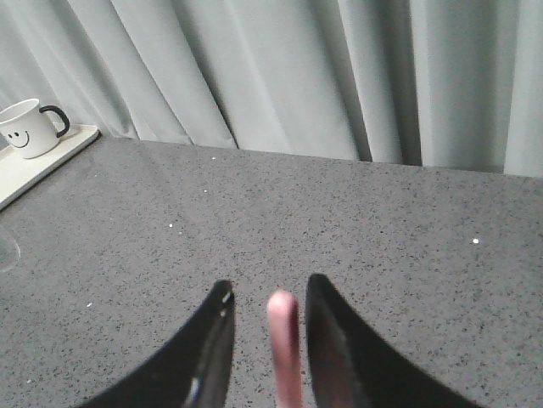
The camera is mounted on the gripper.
1. What's the range from the camera to point 153,82?
(1) 13.8 in
(2) 25.0 in
(2)
2. I need to know: is point 349,388 over 4 in from the camera?
(1) No
(2) Yes
(1)
3. Depth check: which is nearer the camera, point 282,318 or point 167,228?
(1) point 167,228
(2) point 282,318
(2)
4. how far point 325,136 from point 349,388
(1) 29.5 in
(2) 18.7 in
(2)
